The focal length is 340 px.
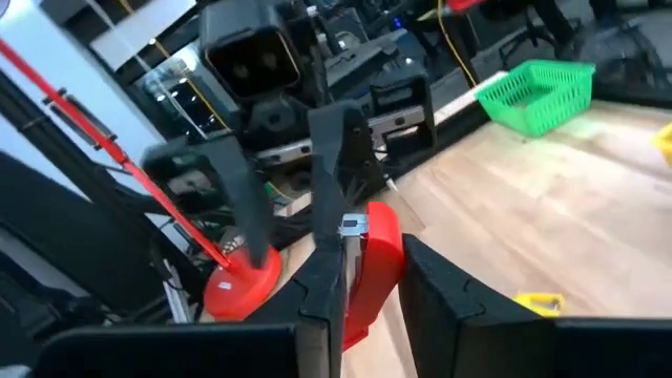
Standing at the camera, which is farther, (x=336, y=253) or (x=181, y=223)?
(x=181, y=223)

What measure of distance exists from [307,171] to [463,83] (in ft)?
11.09

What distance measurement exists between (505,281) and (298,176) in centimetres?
23.4

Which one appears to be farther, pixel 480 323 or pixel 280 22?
pixel 280 22

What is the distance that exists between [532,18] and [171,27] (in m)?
3.09

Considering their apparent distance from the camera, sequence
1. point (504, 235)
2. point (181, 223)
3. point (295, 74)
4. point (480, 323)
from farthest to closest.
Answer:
point (181, 223) → point (504, 235) → point (295, 74) → point (480, 323)

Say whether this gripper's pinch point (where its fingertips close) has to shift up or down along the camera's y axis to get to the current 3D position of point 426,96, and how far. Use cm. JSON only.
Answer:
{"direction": "up", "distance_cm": 7.3}

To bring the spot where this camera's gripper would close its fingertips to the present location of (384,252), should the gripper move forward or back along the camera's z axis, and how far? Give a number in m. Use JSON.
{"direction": "back", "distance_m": 0.019}

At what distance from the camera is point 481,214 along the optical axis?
427 millimetres

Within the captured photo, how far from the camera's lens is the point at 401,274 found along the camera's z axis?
3.66 inches

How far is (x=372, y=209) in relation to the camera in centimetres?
9.8

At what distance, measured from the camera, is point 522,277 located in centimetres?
32.6

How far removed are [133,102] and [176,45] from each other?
24.41 inches

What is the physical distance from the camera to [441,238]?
43.2cm

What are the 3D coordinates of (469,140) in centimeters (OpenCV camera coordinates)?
(22.1, -8.5, 59.1)

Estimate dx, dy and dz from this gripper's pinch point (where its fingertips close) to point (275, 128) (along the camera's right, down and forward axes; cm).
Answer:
(-5.3, -5.7, 10.6)

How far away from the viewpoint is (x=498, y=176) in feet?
1.54

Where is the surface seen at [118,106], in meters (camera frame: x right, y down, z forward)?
(-1.854, -0.683, 2.779)

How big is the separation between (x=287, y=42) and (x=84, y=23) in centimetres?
339.8

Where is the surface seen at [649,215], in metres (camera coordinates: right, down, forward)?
(0.279, 0.024, 0.306)

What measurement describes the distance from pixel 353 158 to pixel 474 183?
33.8 centimetres

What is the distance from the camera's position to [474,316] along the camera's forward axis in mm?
59

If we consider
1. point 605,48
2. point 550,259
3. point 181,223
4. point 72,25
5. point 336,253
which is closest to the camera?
point 336,253

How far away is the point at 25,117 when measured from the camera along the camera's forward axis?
489mm

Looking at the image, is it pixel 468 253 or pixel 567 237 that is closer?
pixel 567 237

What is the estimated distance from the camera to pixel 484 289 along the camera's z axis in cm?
6.9

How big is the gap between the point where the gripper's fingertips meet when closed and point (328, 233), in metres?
0.04
